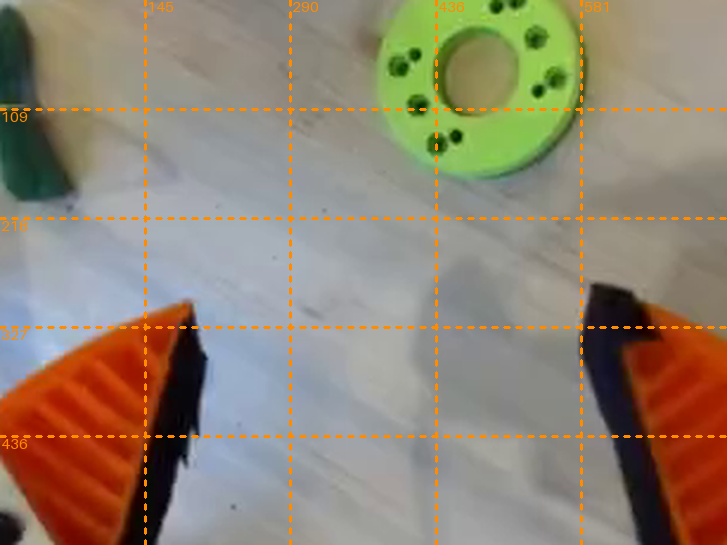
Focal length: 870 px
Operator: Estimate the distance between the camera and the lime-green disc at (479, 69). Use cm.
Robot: 39.9 centimetres
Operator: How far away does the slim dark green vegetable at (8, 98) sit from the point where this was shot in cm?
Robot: 44.4 centimetres
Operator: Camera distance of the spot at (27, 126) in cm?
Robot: 44.6 centimetres
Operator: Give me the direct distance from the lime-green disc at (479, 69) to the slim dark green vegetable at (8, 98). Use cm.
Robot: 23.6 centimetres
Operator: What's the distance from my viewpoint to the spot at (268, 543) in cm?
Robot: 44.7 centimetres
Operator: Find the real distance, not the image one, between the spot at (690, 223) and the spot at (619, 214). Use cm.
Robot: 3.1 centimetres
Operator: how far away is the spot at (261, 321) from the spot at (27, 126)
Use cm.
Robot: 15.4 centimetres
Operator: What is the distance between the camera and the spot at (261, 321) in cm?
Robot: 44.2 centimetres
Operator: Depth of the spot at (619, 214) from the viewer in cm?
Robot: 39.6 centimetres
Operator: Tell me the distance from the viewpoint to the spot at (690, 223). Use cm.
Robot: 38.9 centimetres
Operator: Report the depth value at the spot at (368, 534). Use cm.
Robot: 43.4 centimetres
